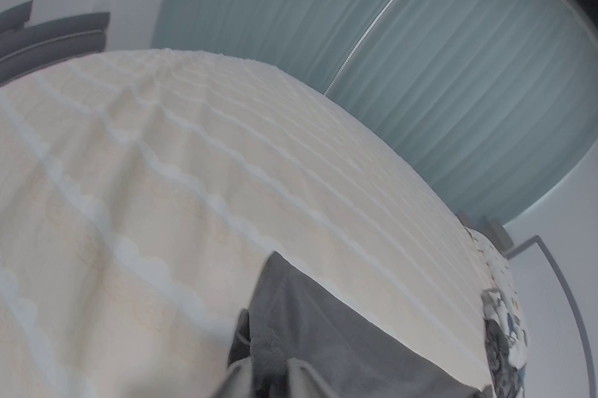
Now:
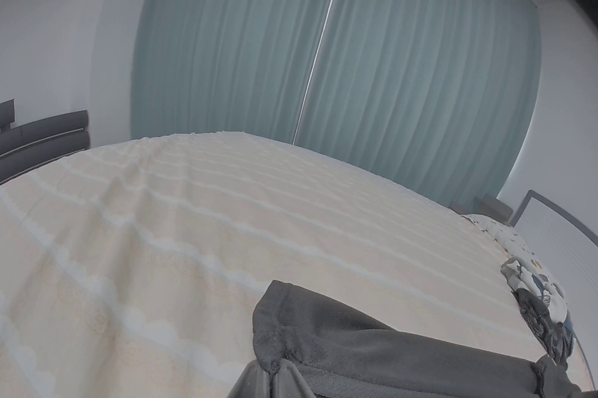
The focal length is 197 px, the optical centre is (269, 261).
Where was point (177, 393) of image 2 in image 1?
[162, 337]
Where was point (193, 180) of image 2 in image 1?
[212, 106]
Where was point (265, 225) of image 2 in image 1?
[279, 175]
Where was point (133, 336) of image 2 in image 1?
[123, 271]
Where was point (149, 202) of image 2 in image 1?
[159, 122]
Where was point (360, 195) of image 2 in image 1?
[379, 172]
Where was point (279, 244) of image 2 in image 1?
[289, 200]
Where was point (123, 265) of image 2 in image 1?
[121, 189]
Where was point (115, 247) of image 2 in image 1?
[114, 167]
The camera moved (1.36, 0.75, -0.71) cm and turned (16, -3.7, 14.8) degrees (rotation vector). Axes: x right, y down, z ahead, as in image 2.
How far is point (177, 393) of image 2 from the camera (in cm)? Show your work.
In image 1: (162, 337)
Lens distortion: too large to triangulate
Estimated depth ~ 9.0 cm
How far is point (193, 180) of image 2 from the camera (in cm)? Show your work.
In image 1: (212, 106)
Lens distortion: too large to triangulate
Estimated depth ~ 31.3 cm
